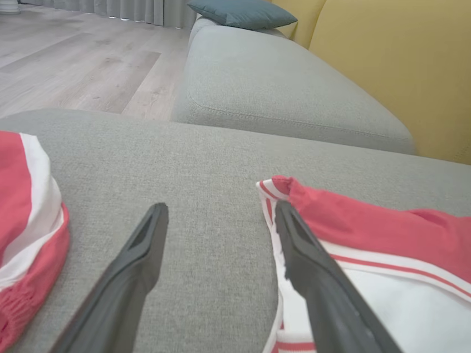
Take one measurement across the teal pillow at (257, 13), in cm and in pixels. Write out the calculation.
Actual size ≈ 64.7 cm
Edge pixels: (188, 2), (296, 20)
Size in the image = √((296 − 188)² + (20 − 2)²) = 109 px
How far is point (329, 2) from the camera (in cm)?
127.6
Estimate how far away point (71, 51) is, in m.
1.803
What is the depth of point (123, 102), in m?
1.294
